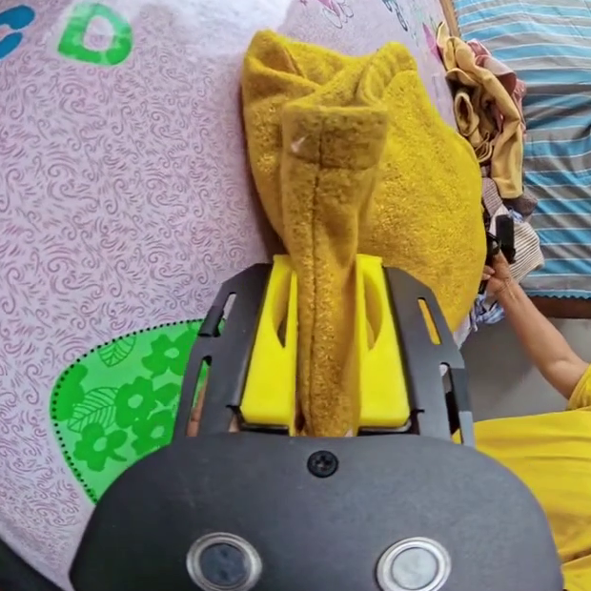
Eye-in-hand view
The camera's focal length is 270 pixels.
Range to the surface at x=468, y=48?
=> 0.523 m
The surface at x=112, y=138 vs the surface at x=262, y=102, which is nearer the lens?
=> The surface at x=112, y=138
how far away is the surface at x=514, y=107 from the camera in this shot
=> 0.548 m
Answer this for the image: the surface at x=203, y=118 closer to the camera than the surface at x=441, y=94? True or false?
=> True
